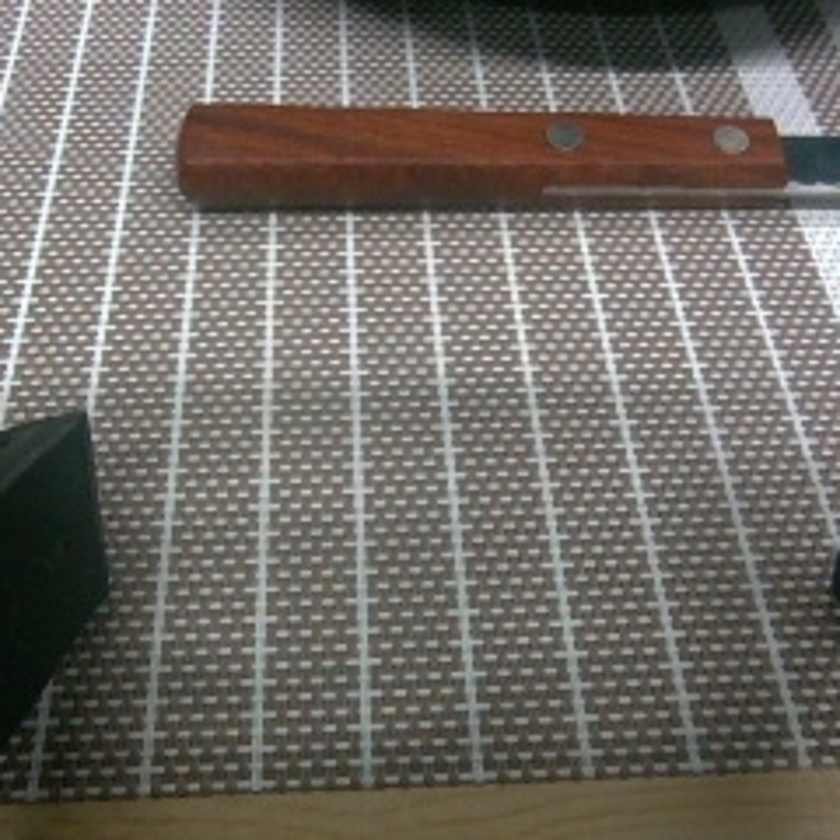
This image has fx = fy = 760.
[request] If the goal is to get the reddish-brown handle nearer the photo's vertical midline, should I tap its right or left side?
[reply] left
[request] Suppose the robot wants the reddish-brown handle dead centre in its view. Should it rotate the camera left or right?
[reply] left
